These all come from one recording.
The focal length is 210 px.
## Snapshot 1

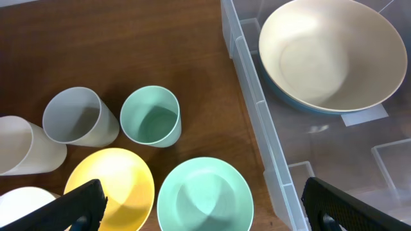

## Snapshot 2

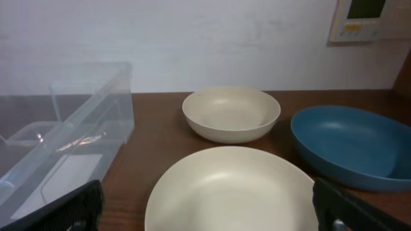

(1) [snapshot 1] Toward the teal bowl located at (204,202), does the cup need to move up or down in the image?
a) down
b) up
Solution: a)
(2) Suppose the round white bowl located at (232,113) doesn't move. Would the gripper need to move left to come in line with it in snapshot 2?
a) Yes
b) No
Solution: b)
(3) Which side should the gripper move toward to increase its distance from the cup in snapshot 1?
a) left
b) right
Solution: b)
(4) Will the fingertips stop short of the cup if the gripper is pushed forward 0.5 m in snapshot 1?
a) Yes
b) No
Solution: b)
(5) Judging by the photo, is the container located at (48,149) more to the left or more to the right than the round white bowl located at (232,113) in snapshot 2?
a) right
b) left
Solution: b)
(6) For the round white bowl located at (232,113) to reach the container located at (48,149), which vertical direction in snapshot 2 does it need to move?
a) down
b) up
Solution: a)
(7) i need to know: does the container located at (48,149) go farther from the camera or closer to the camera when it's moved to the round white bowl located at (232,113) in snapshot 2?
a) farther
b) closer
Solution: a)
